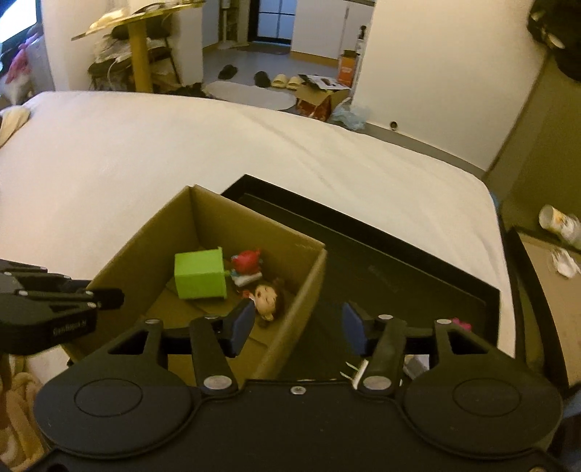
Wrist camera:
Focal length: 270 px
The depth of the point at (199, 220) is 28 centimetres.
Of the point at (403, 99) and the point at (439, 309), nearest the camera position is the point at (439, 309).
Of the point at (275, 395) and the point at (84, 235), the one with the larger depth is the point at (84, 235).
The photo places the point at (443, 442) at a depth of 3 centimetres.
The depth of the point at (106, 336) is 20 centimetres.
